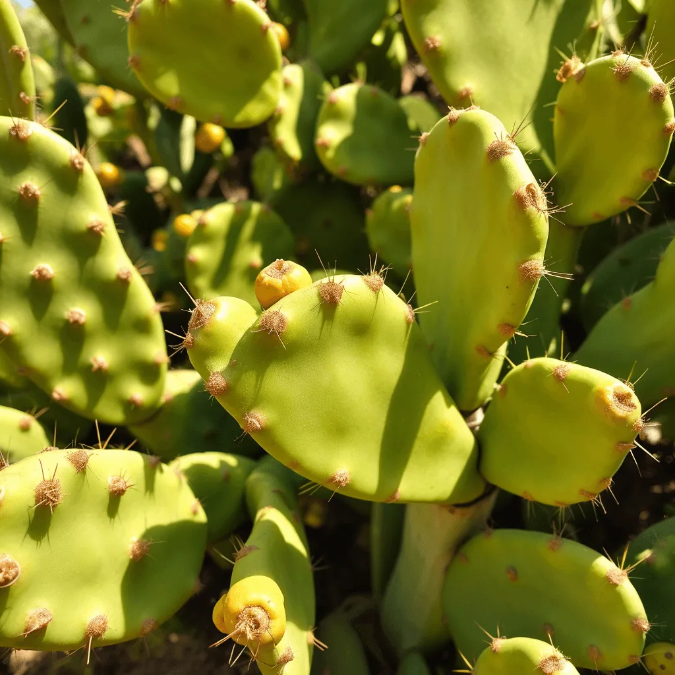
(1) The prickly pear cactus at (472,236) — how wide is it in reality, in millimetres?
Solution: 84 mm.
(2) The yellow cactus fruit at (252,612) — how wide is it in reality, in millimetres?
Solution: 40 mm.
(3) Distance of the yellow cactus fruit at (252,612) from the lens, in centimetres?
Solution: 54.0 cm.
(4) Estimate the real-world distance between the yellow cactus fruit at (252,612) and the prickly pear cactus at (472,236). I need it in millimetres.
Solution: 270 mm.
